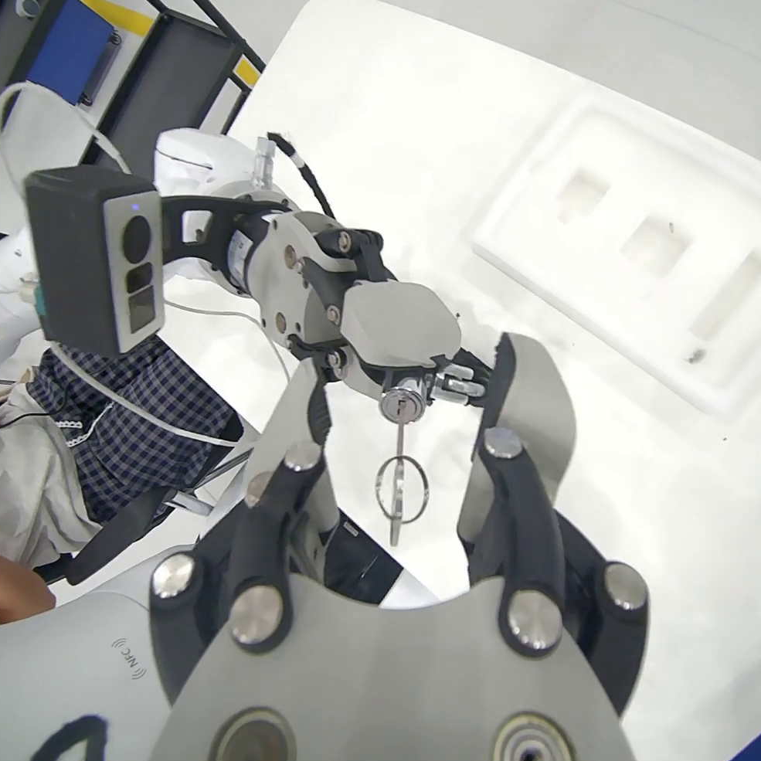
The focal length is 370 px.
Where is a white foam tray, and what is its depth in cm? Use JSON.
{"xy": [699, 390], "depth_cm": 33.9}
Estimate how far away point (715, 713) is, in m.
0.343
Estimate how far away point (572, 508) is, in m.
0.403
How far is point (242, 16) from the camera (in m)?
1.404
